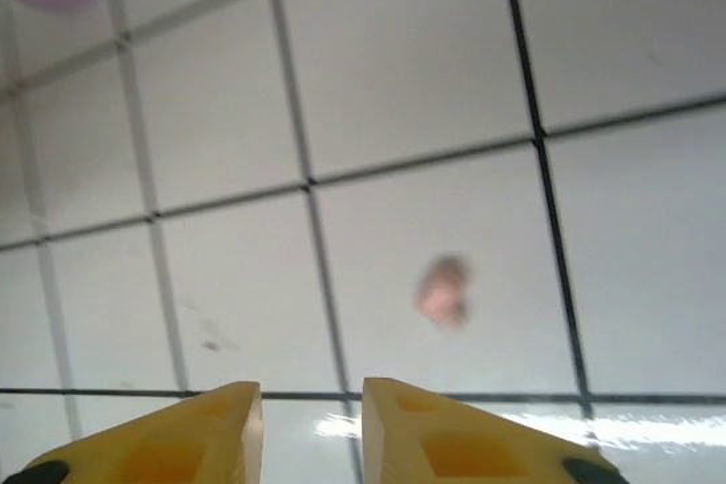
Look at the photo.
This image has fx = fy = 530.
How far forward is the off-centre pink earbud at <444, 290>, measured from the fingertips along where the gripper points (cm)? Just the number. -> 11.3
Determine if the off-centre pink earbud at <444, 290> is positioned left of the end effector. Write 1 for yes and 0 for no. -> 0
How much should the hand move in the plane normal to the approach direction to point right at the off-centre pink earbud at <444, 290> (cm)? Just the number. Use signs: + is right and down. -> (5.8, 5.4)
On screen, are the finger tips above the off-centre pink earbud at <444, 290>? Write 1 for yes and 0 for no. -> 0
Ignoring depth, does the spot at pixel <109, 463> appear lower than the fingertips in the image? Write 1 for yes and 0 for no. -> 1
